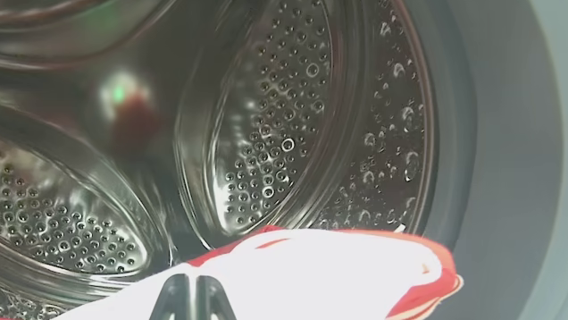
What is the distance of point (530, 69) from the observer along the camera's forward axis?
5.42 inches

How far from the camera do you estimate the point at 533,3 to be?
0.125 metres

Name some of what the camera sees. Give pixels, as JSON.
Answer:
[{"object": "drum", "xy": [26, 201]}]

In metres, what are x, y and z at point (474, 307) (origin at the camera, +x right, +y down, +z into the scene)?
(0.072, 0.056, 0.175)

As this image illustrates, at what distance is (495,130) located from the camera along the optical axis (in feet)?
0.517

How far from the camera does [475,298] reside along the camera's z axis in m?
0.176

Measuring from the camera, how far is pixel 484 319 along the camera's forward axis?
0.561ft

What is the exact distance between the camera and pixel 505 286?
0.165m

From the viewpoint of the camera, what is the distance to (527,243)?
0.514ft

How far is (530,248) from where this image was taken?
0.156m
